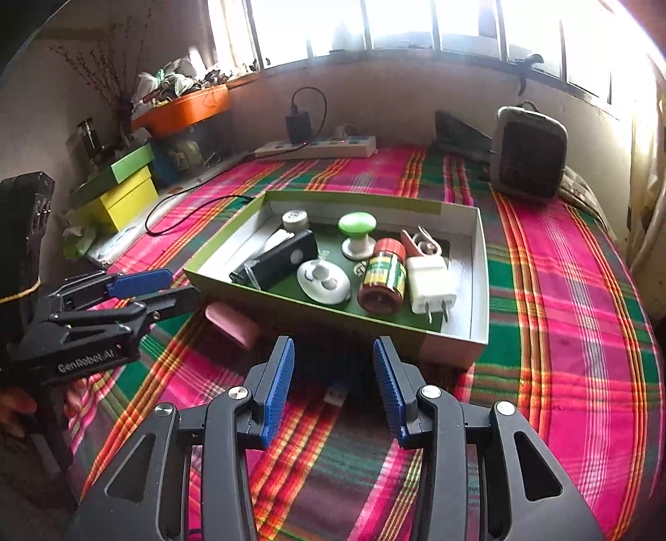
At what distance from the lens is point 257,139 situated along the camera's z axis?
59.7cm

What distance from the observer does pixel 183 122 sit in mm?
432

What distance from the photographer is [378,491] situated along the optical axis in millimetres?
102

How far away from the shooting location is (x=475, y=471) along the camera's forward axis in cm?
9.7

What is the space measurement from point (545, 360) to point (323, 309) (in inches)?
6.64

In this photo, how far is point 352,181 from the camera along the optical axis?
1.148ft

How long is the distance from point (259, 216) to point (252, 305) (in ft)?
0.474

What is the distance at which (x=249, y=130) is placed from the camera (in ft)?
1.919

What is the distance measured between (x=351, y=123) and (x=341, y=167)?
17.2cm

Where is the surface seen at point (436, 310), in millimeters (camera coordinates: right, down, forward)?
(77, 23, 175)

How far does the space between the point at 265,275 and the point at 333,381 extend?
10.4 centimetres

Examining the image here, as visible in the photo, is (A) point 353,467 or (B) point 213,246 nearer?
(A) point 353,467

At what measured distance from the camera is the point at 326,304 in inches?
7.77

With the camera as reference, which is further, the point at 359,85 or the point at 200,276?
the point at 359,85

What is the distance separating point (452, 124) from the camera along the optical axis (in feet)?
1.273

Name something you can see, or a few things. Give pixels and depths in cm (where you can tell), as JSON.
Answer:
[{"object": "box", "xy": [479, 266]}, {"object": "brown bottle", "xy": [383, 282], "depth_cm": 16.7}]

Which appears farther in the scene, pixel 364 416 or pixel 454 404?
pixel 364 416

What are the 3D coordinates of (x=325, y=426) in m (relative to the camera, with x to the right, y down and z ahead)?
(-0.004, 0.088, 0.135)
